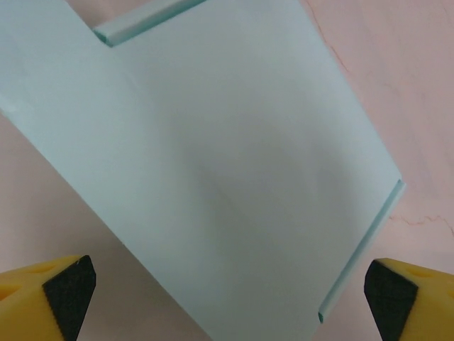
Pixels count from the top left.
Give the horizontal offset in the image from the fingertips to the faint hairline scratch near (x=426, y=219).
Just about 18.1 cm right.

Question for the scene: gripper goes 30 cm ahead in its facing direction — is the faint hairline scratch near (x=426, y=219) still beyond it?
no

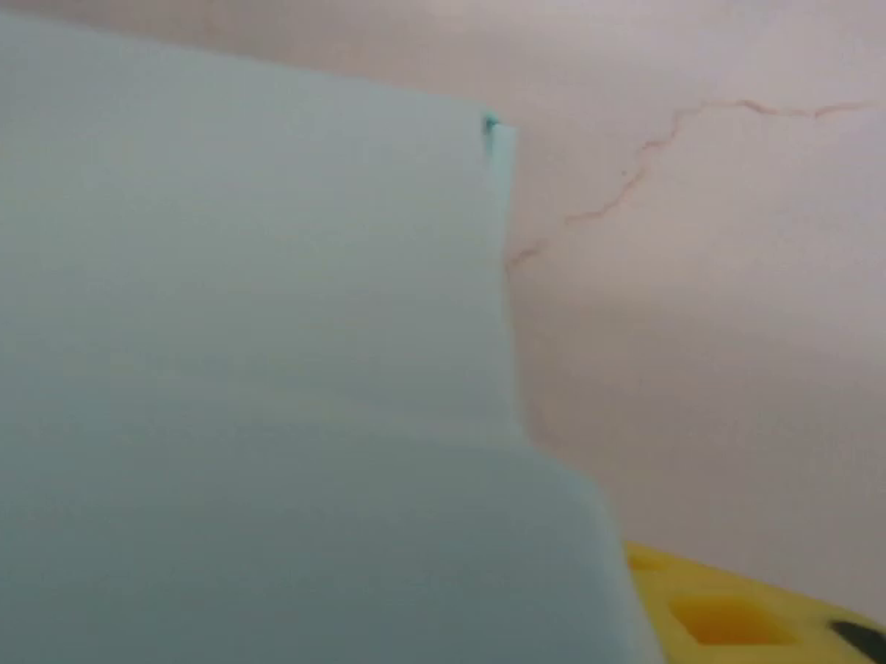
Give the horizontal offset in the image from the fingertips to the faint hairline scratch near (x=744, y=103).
Just about 10.6 cm right.

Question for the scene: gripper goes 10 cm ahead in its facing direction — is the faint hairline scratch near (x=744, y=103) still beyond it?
yes

